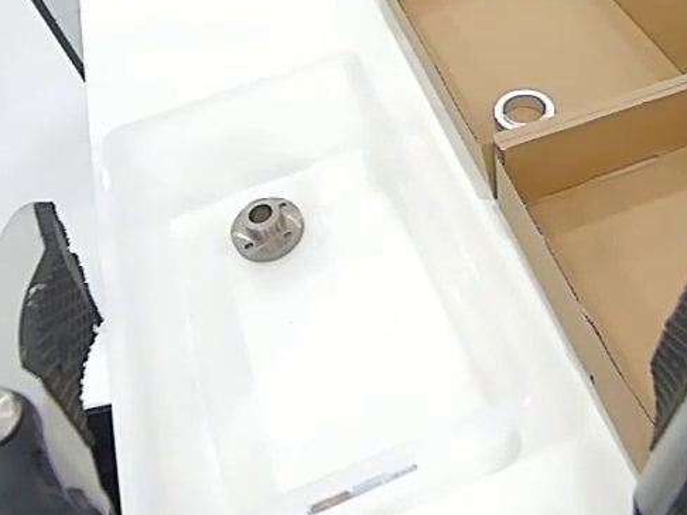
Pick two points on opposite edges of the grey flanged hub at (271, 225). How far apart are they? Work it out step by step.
Real size ~ 5.4 cm
Opposite edges: (241, 256), (293, 204)
Size in pixels = sqrt((293 - 241)**2 + (256 - 204)**2) = 74 px
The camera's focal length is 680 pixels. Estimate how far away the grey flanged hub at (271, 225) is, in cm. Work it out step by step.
Distance from the camera = focal length * real size / size in pixels = 680 * 5.4 / 74 = 49.6 cm
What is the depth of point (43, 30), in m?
1.901
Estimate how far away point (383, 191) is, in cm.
54.1
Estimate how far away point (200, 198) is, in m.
0.562
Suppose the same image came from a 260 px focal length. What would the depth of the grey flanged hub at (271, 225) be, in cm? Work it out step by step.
Distance from the camera = focal length * real size / size in pixels = 260 * 5.4 / 74 = 19.0 cm
